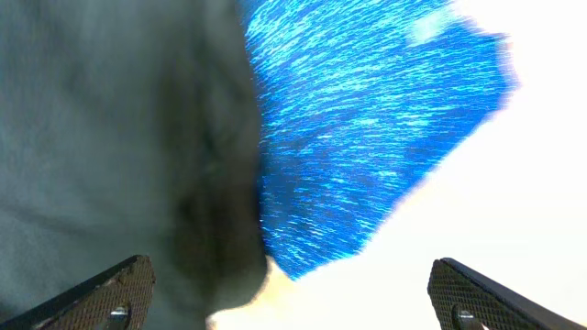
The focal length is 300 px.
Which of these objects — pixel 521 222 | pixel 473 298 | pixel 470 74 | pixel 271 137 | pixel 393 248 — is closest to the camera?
pixel 473 298

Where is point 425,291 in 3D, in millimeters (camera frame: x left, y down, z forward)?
(-126, 120, 277)

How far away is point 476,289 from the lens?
7.1 centimetres

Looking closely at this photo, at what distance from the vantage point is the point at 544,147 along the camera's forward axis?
0.900 feet

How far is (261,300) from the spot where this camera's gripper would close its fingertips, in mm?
168

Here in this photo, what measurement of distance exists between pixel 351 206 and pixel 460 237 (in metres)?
0.16

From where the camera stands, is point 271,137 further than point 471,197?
No

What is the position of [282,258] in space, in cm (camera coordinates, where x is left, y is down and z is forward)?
(0.6, 6.1, 19.2)

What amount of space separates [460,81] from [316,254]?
148mm

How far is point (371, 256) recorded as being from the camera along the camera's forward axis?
256 millimetres

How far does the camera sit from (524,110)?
261mm

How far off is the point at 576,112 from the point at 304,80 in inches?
10.85

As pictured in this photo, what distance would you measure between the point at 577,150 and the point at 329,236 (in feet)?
0.90

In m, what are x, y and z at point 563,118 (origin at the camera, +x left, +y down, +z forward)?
(-0.252, -0.042, 0.272)

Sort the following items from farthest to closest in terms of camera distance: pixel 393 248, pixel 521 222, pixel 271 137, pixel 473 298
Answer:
pixel 521 222 → pixel 393 248 → pixel 271 137 → pixel 473 298

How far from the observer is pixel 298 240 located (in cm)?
18.8

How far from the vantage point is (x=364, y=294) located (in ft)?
0.86

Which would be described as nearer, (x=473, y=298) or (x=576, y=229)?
(x=473, y=298)

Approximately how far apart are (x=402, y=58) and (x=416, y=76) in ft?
0.05

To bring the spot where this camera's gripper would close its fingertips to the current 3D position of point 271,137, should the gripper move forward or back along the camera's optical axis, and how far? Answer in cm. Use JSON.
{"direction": "forward", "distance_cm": 8.2}

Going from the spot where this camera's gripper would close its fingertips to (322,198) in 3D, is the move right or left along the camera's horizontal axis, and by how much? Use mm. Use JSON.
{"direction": "right", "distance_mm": 19}

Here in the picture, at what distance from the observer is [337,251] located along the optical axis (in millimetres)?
188

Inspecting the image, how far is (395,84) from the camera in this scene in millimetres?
186

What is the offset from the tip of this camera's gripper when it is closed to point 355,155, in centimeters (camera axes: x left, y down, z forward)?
(-3.9, -4.0, 8.6)

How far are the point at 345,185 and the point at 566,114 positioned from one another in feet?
0.81

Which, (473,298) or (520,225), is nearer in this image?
(473,298)

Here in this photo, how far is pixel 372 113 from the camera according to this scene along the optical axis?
18.3 cm
